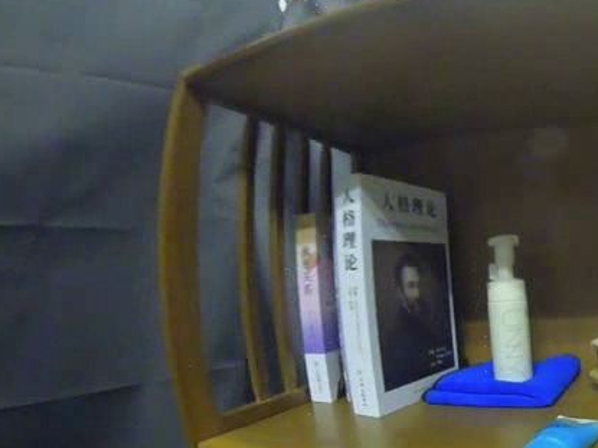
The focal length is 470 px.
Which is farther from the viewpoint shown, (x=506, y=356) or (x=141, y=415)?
(x=141, y=415)

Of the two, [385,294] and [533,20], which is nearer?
[533,20]

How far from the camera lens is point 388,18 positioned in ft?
1.117

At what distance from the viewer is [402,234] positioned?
50.1 centimetres

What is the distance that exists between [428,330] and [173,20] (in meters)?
1.194

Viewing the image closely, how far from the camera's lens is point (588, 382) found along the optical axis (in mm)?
419

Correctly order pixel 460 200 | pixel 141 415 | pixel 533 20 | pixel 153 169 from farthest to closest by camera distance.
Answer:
pixel 153 169, pixel 141 415, pixel 460 200, pixel 533 20

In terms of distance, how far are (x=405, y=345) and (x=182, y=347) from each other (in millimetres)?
228

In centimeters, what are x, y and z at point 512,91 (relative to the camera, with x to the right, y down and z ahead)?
(21.2, -17.1, 45.6)

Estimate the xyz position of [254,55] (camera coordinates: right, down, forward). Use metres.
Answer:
(-0.055, -0.172, 0.409)

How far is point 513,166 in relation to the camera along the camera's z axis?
577 millimetres

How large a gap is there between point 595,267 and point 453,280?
0.631 feet

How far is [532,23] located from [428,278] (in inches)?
13.12

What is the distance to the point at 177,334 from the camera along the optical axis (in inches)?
15.93

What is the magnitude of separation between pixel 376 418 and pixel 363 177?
0.272 meters

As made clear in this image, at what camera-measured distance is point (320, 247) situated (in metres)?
0.538

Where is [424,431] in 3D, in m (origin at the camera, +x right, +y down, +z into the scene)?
(0.096, 0.204, 0.360)

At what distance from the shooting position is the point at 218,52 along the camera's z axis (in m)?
1.299

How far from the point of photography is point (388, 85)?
470 millimetres

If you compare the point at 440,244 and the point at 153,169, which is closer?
the point at 440,244

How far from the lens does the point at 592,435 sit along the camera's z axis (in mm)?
247

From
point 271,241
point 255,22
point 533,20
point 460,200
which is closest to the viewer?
point 533,20

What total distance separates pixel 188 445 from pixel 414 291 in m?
0.299
